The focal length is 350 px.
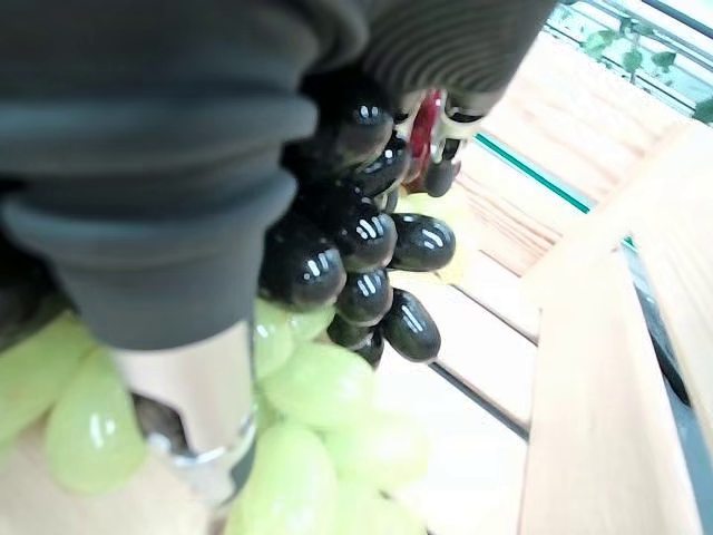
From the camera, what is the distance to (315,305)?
0.09 m

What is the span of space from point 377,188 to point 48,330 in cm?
9.3

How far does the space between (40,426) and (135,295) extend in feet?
0.24

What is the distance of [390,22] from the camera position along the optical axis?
0.06 metres

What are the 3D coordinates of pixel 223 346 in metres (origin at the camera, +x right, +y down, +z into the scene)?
(-0.021, 0.011, 0.063)

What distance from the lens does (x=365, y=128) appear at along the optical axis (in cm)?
8.1

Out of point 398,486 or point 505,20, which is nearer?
point 505,20

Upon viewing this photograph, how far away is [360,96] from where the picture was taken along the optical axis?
0.08 metres

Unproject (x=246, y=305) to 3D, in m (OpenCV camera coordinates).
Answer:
(-0.017, 0.004, 0.064)

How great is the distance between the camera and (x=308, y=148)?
8.5 cm

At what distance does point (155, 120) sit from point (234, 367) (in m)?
0.04

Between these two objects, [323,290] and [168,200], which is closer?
[168,200]

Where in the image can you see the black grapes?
(357, 239)

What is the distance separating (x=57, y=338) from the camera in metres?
0.08

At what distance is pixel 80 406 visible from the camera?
0.08 m

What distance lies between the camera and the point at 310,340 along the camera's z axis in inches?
4.32

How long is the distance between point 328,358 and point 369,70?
0.07m

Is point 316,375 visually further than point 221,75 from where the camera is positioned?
Yes
